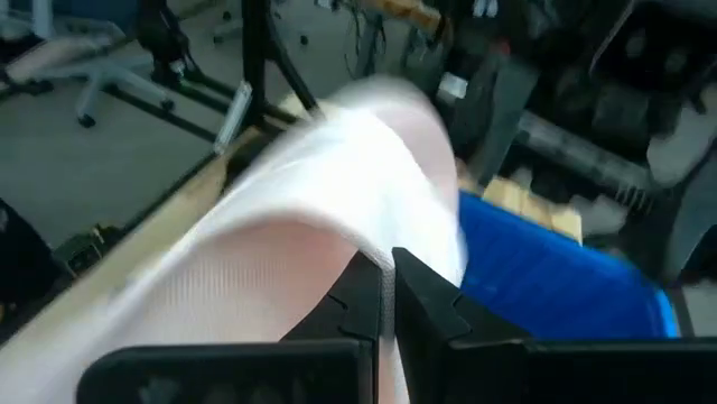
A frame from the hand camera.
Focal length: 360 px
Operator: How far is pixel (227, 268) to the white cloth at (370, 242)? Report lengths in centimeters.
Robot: about 6.1 centimeters
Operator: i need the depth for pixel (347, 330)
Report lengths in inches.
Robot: about 2.4 inches
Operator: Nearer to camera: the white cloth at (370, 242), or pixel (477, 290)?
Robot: the white cloth at (370, 242)
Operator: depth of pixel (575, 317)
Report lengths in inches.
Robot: about 21.7 inches
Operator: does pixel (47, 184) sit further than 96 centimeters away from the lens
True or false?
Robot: true
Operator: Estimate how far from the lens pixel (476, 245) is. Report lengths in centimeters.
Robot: about 54.7 centimeters
